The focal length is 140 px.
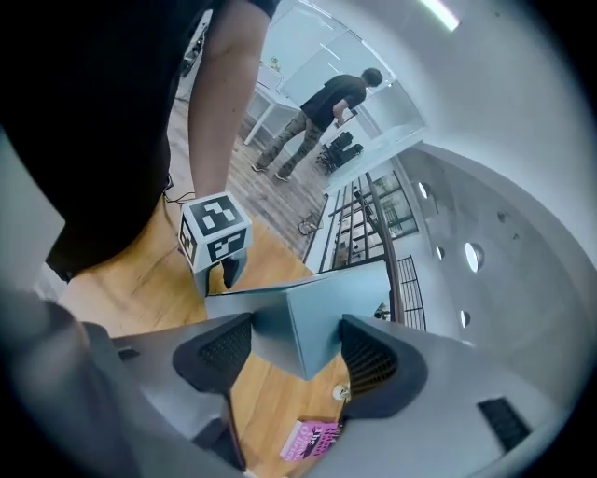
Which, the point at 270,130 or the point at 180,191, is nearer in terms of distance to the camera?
the point at 180,191

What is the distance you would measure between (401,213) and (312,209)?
19.041 ft

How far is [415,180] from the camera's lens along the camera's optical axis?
12.744ft

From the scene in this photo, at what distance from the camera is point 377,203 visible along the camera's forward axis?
156.5 centimetres

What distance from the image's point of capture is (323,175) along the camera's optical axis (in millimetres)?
3323

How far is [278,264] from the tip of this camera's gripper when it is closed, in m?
0.37

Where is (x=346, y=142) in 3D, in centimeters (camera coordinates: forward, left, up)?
(391.0, -162.0, 339.2)

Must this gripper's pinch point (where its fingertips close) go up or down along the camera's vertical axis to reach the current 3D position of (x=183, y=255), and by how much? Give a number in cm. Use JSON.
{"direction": "up", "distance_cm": 2.8}

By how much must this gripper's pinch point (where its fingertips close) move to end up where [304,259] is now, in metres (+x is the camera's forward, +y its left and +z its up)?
(1.620, -0.094, -0.121)

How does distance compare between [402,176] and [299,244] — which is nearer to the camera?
[299,244]

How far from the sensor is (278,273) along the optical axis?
460 millimetres

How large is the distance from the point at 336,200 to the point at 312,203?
0.81 m

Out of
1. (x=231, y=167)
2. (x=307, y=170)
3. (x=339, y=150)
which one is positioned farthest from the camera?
(x=339, y=150)

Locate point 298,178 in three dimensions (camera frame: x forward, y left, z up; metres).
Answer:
(2.378, -0.010, 1.185)

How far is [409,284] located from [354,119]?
7.15 m

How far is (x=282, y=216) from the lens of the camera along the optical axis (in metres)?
1.78

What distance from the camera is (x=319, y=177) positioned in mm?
3079

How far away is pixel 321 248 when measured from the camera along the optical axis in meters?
1.84

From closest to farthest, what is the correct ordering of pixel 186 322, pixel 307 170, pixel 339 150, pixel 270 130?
pixel 186 322 < pixel 270 130 < pixel 307 170 < pixel 339 150

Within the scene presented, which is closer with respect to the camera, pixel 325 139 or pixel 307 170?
pixel 307 170

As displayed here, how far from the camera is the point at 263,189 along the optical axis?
1704mm

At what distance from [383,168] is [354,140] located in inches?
61.76

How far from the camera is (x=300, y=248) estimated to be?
5.872ft

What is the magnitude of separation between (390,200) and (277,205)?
5972 millimetres

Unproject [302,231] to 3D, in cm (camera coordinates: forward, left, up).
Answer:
(192.7, -7.2, 19.2)

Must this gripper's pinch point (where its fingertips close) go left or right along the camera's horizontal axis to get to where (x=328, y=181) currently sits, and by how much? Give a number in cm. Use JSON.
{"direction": "right", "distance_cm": 73.4}

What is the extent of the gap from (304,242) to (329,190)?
152.4 cm
